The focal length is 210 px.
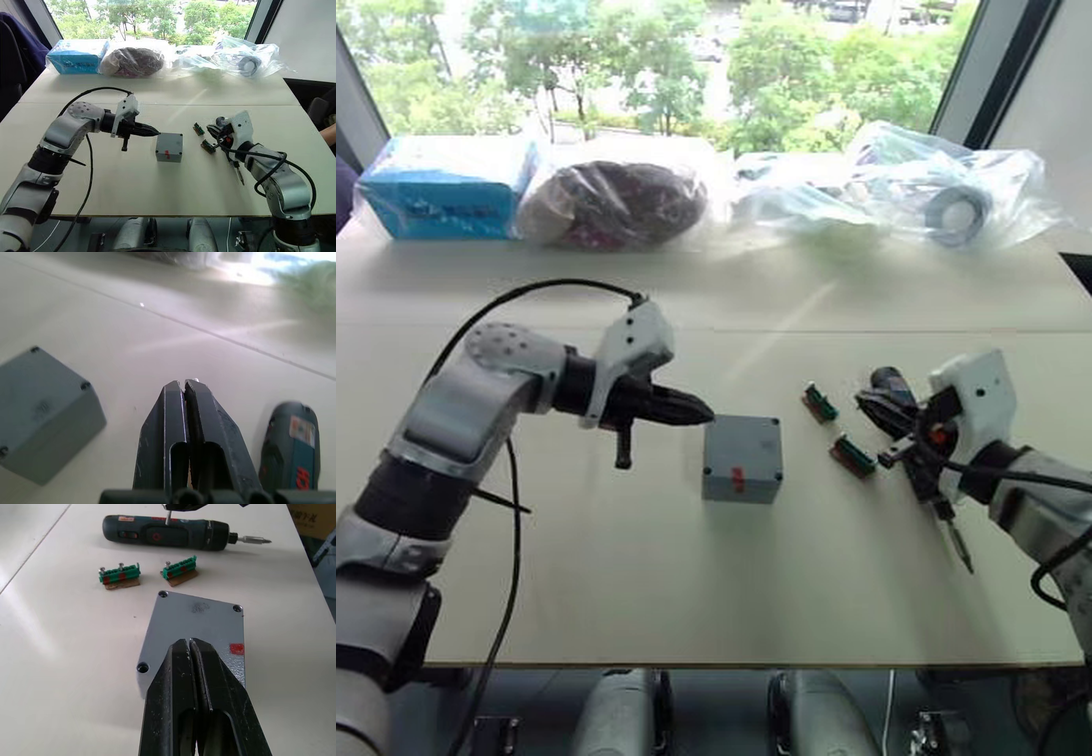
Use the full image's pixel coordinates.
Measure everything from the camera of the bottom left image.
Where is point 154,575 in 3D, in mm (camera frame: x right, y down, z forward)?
(-18, -69, 265)

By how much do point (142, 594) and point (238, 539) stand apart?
0.164 meters

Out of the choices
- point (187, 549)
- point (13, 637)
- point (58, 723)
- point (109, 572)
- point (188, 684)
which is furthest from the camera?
point (187, 549)

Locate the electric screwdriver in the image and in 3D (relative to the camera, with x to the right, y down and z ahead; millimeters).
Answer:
[168, 533], at (0, -128, 273)

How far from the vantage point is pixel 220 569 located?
28.0 cm

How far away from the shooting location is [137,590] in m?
0.250

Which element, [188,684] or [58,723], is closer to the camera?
[188,684]

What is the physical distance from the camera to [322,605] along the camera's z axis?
0.842 ft

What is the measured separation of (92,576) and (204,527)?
15.8 centimetres

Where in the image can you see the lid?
(195,626)

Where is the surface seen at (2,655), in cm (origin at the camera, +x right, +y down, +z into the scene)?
(-15.6, 2.4, 19.2)

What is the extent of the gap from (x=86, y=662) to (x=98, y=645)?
0.069 feet

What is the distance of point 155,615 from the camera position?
0.160m

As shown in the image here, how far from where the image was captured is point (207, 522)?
0.271 metres

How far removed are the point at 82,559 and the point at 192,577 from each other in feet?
0.485

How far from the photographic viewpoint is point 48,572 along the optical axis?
0.846 ft

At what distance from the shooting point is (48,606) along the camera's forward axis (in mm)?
227

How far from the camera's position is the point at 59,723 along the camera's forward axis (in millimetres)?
162

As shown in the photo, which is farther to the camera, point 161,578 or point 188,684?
point 161,578
